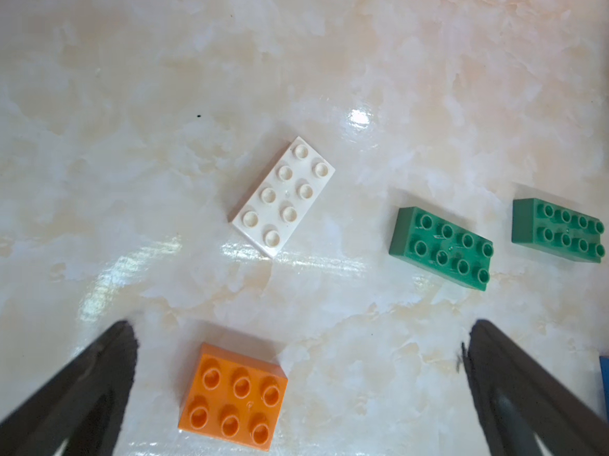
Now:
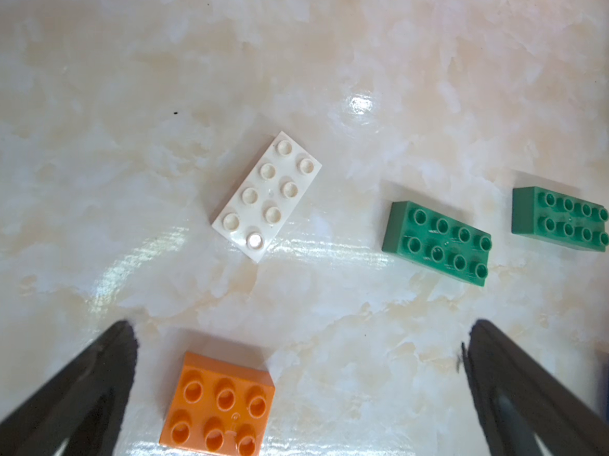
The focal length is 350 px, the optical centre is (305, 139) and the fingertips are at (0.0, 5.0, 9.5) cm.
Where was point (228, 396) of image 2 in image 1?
[244, 384]
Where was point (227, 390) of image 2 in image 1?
[243, 379]
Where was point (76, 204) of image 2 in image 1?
[105, 198]
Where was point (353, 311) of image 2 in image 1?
[361, 311]
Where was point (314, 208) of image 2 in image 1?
[326, 211]
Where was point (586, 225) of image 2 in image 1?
[583, 236]
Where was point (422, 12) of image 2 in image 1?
[429, 30]
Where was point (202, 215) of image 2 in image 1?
[221, 213]
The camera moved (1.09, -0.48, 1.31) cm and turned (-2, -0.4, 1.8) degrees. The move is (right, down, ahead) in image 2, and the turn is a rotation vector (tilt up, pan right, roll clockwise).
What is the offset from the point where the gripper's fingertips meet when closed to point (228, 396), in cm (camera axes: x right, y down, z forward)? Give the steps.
In image 1: (244, 384)
Lens distortion: small
Without the rotation = (244, 384) rotated by (2, 0.4, -1.8) degrees = (255, 368)
Parallax in y = 368 - 396 = -28 px
Pixels from centre = 368 - 139 = 229 px
Depth = (focal length * move down - pixels from centre * move ahead) / parallax = (350 * (-0.48) - 229 * 1.31) / (-28) = (-168 - 299.99) / (-28) = -467.99 / (-28) = 16.7 cm
Right of the camera: about -3.7 cm
Down from the camera: about 11.5 cm
From the fingertips = (right, down, depth) - fingertips = (-3.7, 11.5, 16.7) - (0.0, 5.0, 9.5) = (-3.7, 6.5, 7.2) cm
If I closed now, would that point be between the fingertips? no
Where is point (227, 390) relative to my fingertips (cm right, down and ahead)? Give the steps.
In image 1: (243, 379)
Lens distortion: small
Without the rotation = (243, 379) rotated by (2, 0.4, -1.8) degrees = (254, 363)
Parallax in x = 254 - 227 = 27 px
Pixels from centre = 254 - 305 = -51 px
Depth = (focal length * move right - pixels from centre * move ahead) / parallax = (350 * 1.09 - (-51) * 1.31) / 27 = (381.5 - (-66.81)) / 27 = 448.31 / 27 = 16.6 cm
Right of the camera: about -3.7 cm
Down from the camera: about 11.2 cm
From the fingertips = (right, down, depth) - fingertips = (-3.7, 11.2, 16.6) - (0.0, 5.0, 9.5) = (-3.7, 6.2, 7.1) cm
If I closed now, would that point be between the fingertips? no
